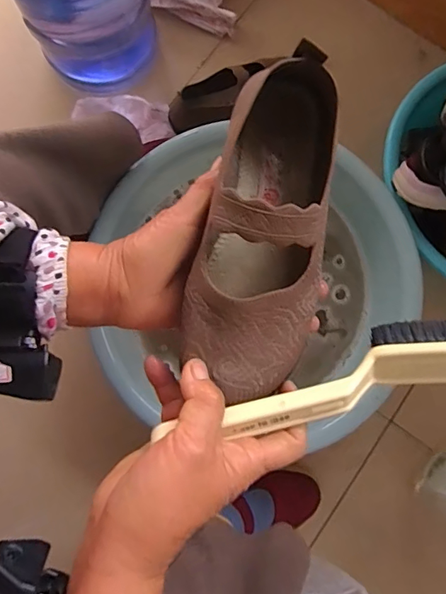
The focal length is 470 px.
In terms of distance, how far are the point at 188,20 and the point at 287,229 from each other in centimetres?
67.3

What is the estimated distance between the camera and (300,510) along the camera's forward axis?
749 mm

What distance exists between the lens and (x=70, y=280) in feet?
0.986

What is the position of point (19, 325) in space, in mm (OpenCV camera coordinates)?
(-130, 17, 302)

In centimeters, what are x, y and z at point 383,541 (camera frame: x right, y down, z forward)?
(25.4, 38.0, 79.6)

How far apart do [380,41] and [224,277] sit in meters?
0.719

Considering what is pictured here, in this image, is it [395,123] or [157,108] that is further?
[157,108]

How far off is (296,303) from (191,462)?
11.7cm

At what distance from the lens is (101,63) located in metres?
0.727

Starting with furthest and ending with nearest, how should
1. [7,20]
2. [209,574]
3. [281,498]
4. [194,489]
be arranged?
[7,20]
[281,498]
[209,574]
[194,489]

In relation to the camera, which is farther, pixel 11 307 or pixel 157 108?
pixel 157 108

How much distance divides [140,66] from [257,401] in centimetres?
65.8

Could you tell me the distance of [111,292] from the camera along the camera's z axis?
0.306 m

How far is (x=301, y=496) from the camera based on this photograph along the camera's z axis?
0.759 m

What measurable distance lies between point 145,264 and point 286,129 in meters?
0.147

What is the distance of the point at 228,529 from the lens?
620 millimetres

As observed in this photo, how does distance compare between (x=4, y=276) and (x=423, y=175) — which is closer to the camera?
(x=4, y=276)

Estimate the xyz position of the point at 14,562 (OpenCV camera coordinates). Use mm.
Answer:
(-114, 143, 275)

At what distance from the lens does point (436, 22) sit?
768 mm

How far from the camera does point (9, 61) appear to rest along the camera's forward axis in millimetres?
1006

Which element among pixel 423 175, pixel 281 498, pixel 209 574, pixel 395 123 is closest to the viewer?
pixel 209 574

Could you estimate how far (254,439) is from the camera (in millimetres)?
312

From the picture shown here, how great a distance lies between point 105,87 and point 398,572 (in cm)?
90.0
